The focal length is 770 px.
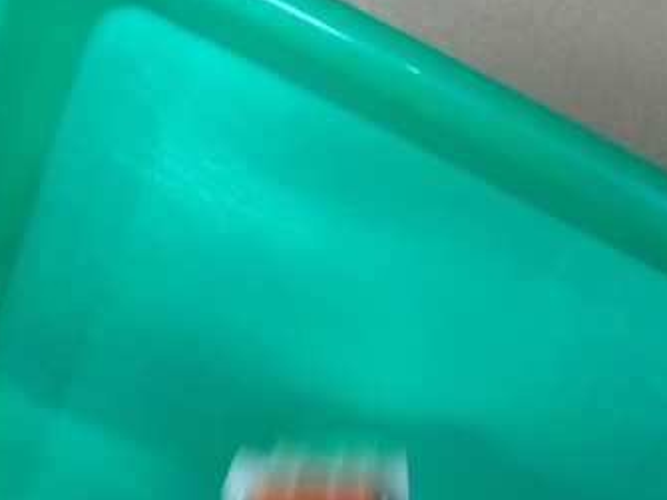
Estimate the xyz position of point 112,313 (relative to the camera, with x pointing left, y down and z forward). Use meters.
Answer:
(0.058, 0.017, 0.206)

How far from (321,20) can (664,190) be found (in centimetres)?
7.8

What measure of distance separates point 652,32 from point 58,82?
13.7 centimetres

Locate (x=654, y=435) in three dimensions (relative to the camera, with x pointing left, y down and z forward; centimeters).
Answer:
(-8.3, 4.8, 19.3)

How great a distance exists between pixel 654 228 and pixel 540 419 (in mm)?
60

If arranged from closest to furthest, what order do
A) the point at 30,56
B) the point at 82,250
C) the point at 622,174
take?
the point at 622,174
the point at 30,56
the point at 82,250

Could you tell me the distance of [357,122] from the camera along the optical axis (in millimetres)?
186

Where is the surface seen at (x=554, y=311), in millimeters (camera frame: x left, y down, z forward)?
(-55, 15, 190)

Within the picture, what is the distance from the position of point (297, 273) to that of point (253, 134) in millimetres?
36

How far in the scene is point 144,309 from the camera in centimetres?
20.5

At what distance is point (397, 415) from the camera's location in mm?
202

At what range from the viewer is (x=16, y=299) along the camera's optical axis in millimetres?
209

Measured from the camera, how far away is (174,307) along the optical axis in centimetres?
20.4

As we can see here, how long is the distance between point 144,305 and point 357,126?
0.240 feet

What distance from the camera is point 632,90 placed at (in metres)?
0.176

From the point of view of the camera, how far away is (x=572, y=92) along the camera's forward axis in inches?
6.99

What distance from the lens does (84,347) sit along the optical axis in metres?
0.210

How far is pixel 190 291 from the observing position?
0.202 metres

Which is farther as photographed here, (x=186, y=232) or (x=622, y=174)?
(x=186, y=232)

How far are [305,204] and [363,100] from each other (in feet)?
0.097

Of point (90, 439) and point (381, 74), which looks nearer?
point (381, 74)

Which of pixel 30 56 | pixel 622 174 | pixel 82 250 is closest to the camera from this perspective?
pixel 622 174

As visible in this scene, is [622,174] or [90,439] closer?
[622,174]
